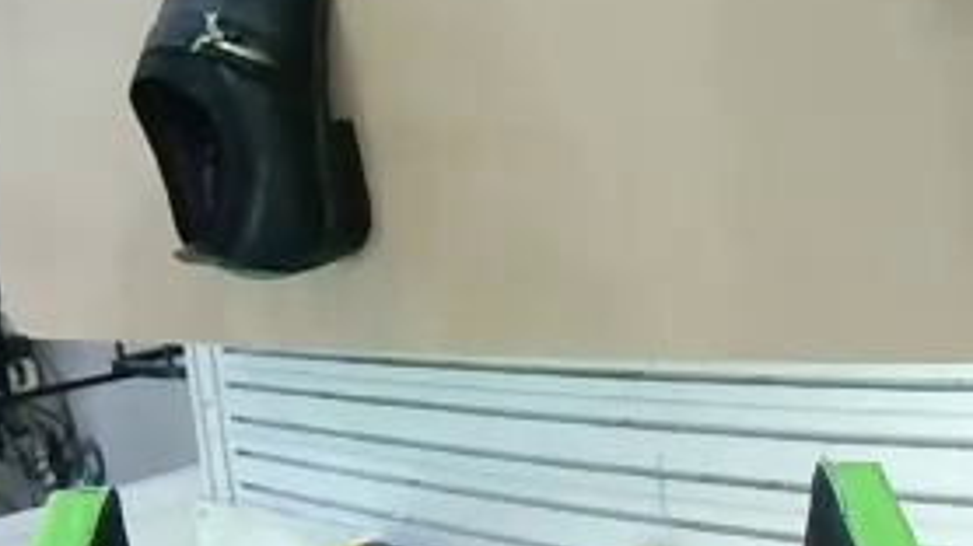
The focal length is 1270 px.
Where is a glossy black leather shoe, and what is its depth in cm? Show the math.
Position in the image: (257, 159)
Edges: (143, 63), (325, 31)
Size in the image = √((325 - 143)² + (63 - 31)²) = 185 px
Real size ≈ 10.0 cm
Depth = focal length × real size / size in the image = 1270 × 10.0 / 185 = 68.6 cm
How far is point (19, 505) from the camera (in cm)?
334.2
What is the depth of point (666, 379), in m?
0.729
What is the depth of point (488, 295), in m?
0.636
